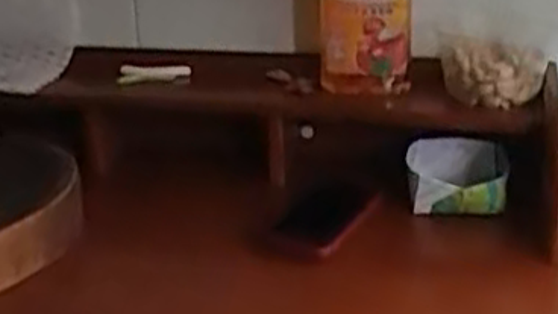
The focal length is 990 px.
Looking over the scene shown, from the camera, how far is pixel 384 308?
1.030 meters

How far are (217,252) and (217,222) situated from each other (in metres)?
0.046

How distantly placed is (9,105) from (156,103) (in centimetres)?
16.9

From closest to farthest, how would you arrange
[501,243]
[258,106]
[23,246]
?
[23,246]
[501,243]
[258,106]

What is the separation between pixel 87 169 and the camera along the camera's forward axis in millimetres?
1146

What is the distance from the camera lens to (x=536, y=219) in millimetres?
1035

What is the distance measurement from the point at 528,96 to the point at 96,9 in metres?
0.537

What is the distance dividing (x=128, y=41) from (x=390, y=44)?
0.343m

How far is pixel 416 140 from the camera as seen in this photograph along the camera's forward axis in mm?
1100

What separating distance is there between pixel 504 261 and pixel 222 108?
0.368m

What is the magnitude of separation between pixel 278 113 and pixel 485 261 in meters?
0.288

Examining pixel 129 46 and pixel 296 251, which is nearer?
pixel 296 251

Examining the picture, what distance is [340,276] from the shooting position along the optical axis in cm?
104.8

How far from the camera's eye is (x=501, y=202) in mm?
1030

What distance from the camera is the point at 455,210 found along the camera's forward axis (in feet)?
3.476

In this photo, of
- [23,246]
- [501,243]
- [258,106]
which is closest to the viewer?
[23,246]

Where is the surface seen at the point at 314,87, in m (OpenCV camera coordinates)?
(0.042, -0.080, 1.141)

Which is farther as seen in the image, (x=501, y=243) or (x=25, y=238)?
(x=501, y=243)

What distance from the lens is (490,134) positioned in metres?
1.096

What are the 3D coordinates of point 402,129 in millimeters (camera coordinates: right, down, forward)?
(139, -31, 1101)

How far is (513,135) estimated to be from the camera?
1.066m

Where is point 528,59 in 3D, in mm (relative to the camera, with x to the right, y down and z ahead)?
(278, -108, 1083)

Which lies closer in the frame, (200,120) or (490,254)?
(490,254)
